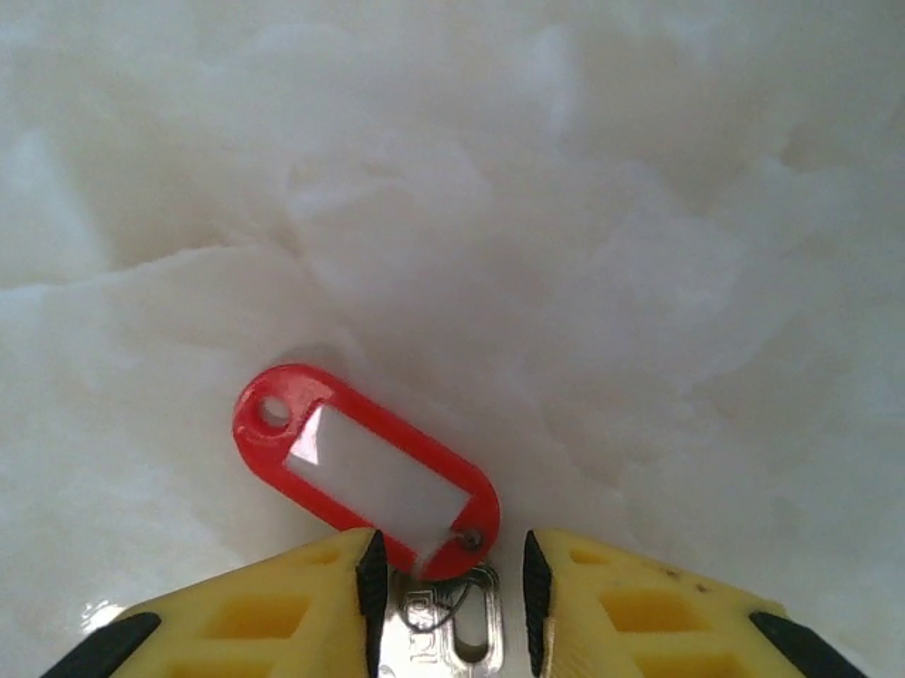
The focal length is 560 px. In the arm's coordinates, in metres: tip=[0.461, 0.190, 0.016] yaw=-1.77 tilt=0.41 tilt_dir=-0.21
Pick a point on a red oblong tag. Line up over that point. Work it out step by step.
Red oblong tag: pixel (303, 387)
Going straight down, the gripper lands at: (456, 548)
Gap right in the picture ~ -0.026 m
Gap up in the picture ~ 0.027 m
Picture right, in the arm's axes = (cos(yaw), sin(yaw)) = (cos(-1.77), sin(-1.77)) = (-0.198, -0.980)
Picture up, in the arm's axes = (-sin(yaw), cos(yaw)) = (0.980, -0.198)
Move = gap right * picture right + gap up * picture up = -0.026 * (-0.198, -0.980) + 0.027 * (0.980, -0.198) = (0.032, 0.020) m
Target = tip + move = (0.461, 0.190) + (0.032, 0.020) = (0.493, 0.210) m
Distance to move = sqrt(0.032**2 + 0.020**2) = 0.038 m
Lined up already (within 0.02 m)? 0.038 >= 0.02, so no
